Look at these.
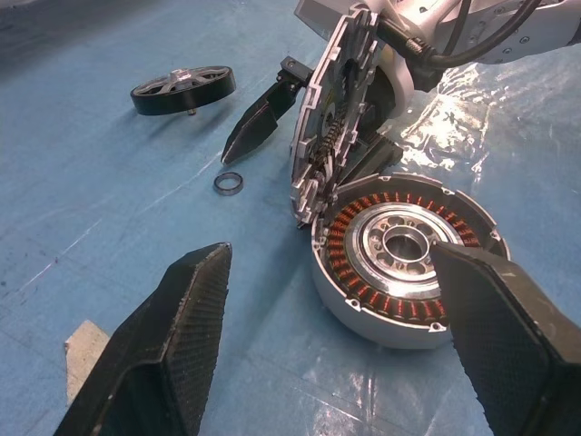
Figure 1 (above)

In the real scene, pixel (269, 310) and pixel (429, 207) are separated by 10.2 cm, point to point.
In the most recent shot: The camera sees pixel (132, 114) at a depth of 30.7 cm.
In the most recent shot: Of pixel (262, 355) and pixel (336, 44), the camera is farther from pixel (262, 355).
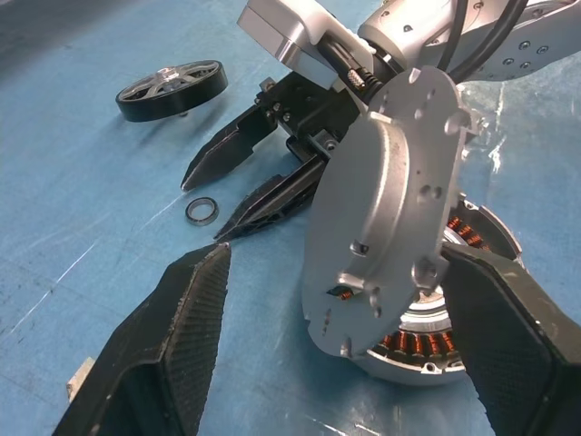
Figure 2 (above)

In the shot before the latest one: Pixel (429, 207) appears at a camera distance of 19.4 cm.
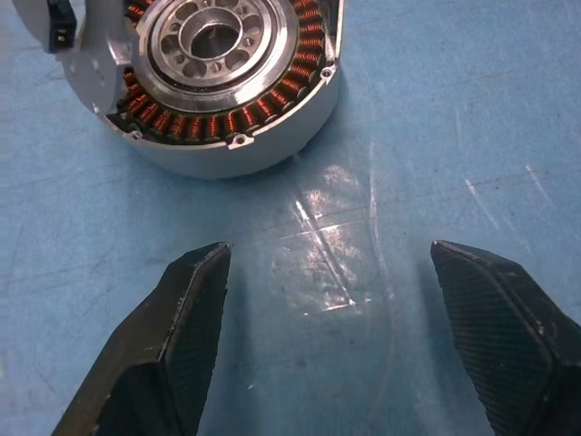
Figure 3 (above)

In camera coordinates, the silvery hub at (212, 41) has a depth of 12.8 cm.
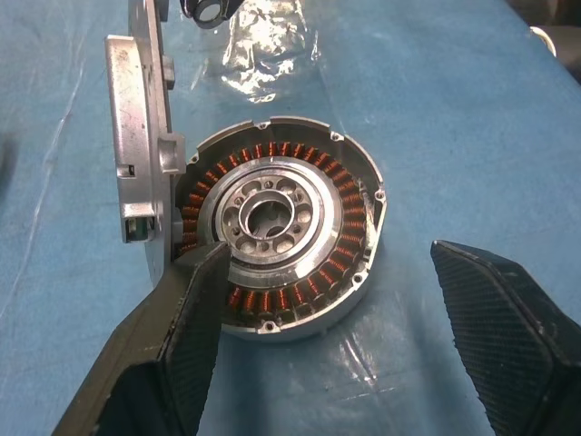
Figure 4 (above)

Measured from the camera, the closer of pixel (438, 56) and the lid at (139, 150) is the lid at (139, 150).
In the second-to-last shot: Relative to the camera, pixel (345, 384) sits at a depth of 10.9 cm.
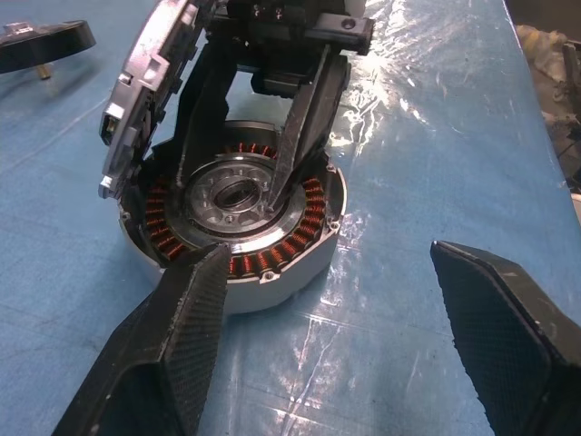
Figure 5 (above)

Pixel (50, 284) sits 15.0 cm from the camera.
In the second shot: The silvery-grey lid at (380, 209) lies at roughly 10.0 cm from the camera.
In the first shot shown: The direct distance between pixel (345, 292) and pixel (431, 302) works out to 3.8 cm.
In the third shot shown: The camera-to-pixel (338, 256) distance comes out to 12.0 cm.
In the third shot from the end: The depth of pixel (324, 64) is 11.4 cm.
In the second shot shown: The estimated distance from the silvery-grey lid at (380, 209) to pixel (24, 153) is 29.4 cm.
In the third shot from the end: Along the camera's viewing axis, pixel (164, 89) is 11.5 cm out.
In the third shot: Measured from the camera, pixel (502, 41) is 13.6 cm away.
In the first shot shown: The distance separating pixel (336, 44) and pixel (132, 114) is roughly 23.1 cm.
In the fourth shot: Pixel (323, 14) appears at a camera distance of 23.5 cm.
